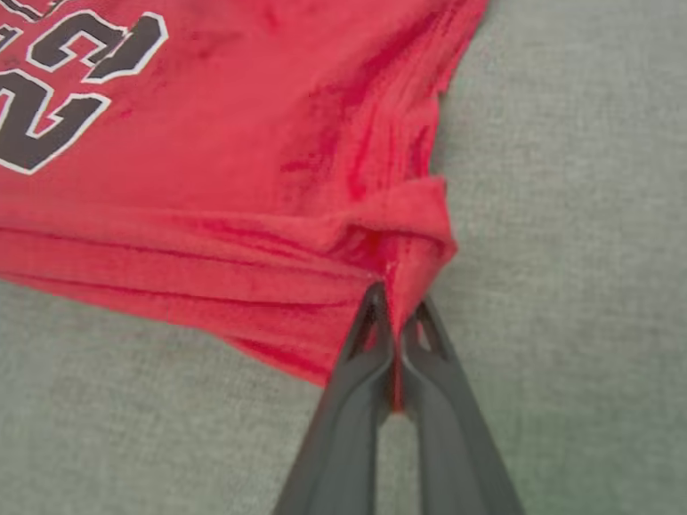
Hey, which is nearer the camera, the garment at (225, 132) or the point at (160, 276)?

the point at (160, 276)

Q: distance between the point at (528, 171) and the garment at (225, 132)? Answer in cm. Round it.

About 12 centimetres, straight-line.

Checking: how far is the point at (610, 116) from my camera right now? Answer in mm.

That's 168 millimetres.

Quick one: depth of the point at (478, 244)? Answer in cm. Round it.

About 15 centimetres from the camera.

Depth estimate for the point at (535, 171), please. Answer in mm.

Its depth is about 159 millimetres.

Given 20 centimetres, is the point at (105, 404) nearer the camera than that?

Yes

